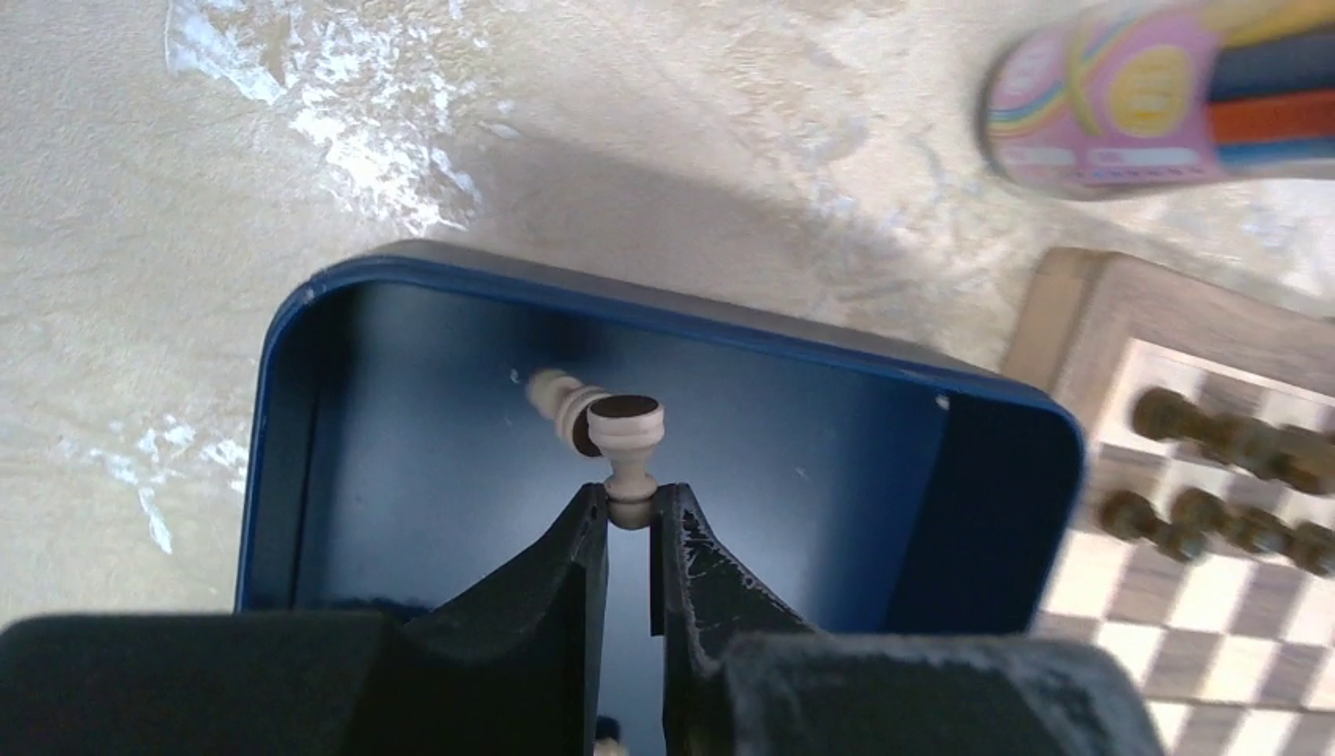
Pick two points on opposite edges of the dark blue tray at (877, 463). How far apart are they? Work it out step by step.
Real span ≈ 17.9 cm
Edges: (255, 423), (1082, 451)
Span in the image = √((1082 − 255)² + (451 − 423)²) = 827 px
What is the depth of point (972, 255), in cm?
21.0
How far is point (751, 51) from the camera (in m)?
0.177
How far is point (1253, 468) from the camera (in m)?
0.206
